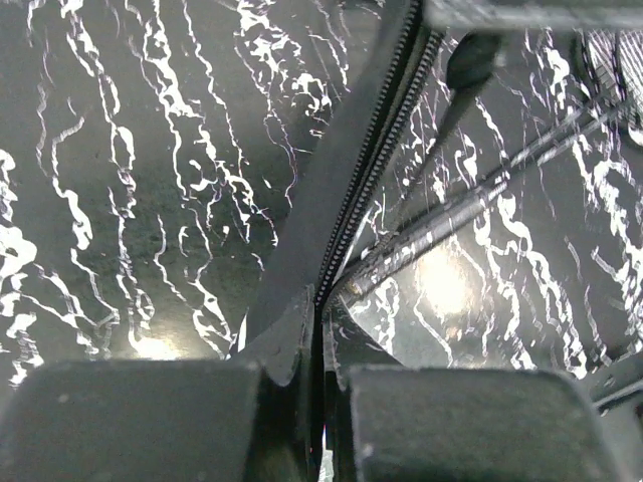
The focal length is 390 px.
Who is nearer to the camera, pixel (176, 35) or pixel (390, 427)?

Pixel (390, 427)

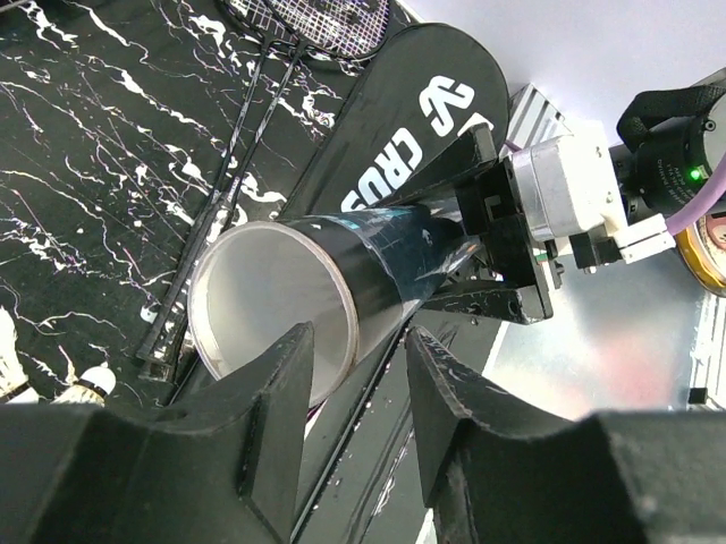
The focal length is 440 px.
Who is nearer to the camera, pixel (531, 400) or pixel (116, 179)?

Pixel (116, 179)

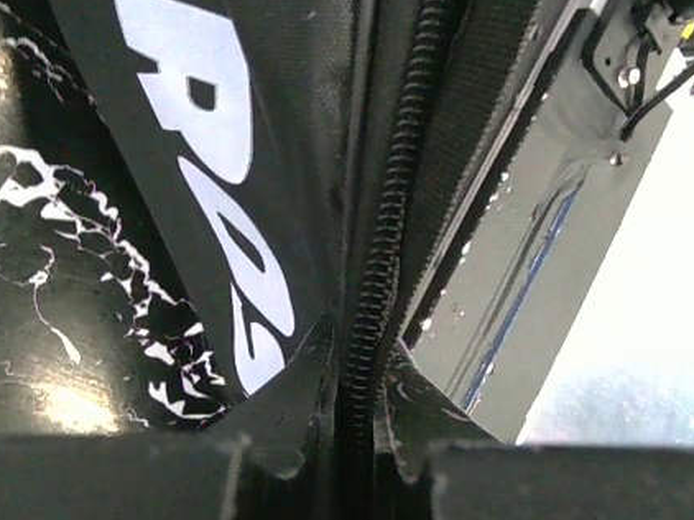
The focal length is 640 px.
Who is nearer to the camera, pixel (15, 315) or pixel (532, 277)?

Pixel (15, 315)

